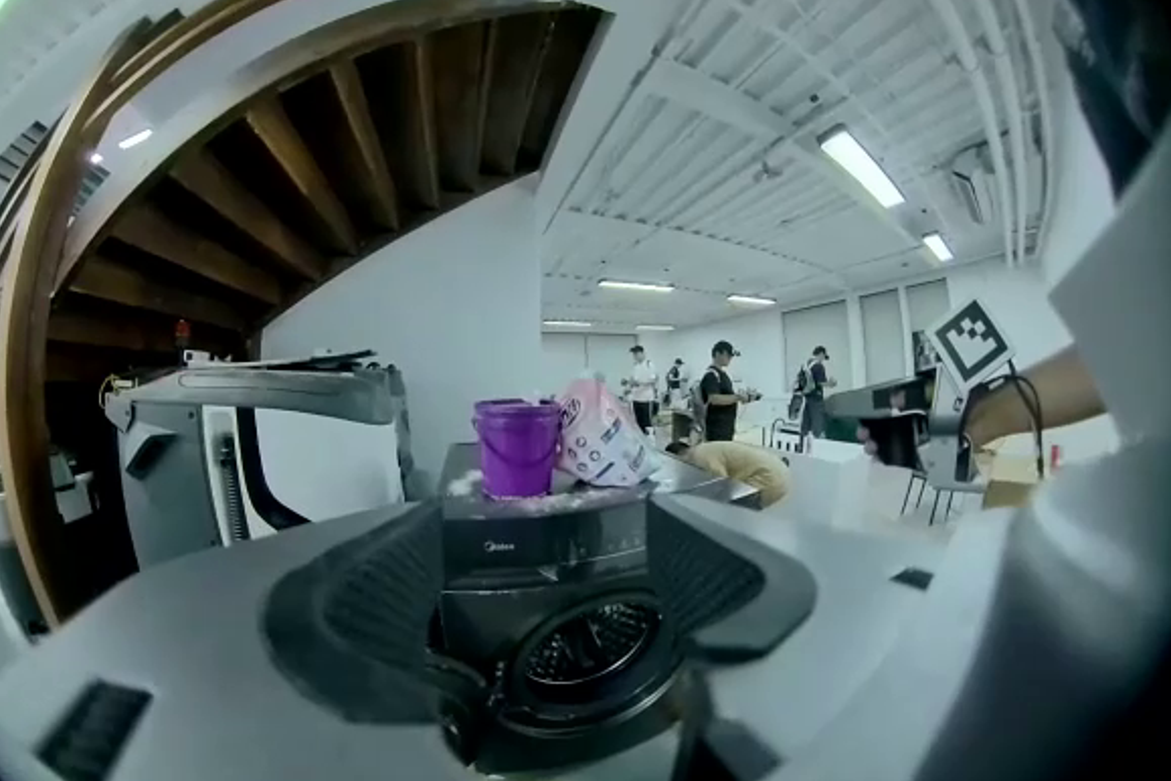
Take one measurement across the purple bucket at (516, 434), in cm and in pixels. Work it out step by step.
Physical size ≈ 14.0 cm
Edges: (480, 448), (557, 448)
Size in the image = 557 - 480 = 77 px
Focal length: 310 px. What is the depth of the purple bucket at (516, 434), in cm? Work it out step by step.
Depth = focal length * physical size / size in the image = 310 * 14.0 / 77 = 56.4 cm
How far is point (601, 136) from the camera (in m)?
1.512
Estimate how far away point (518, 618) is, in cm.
42.1
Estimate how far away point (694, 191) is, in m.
2.352
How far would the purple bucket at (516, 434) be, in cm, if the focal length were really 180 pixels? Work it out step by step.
Depth = focal length * physical size / size in the image = 180 * 14.0 / 77 = 32.7 cm
